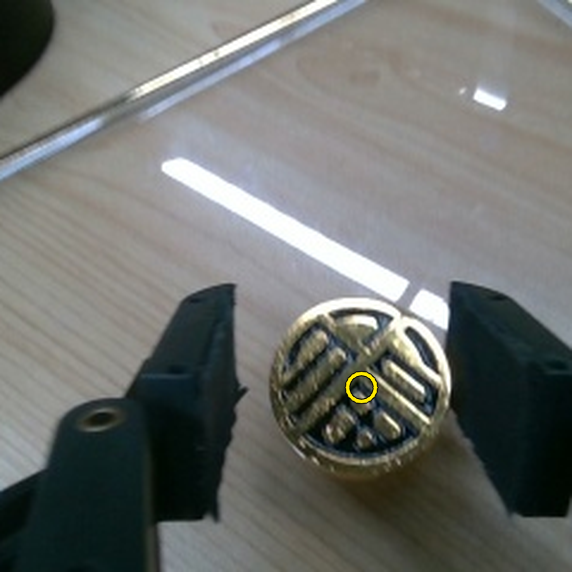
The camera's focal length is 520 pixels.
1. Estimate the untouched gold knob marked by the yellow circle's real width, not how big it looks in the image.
roughly 2.9 cm
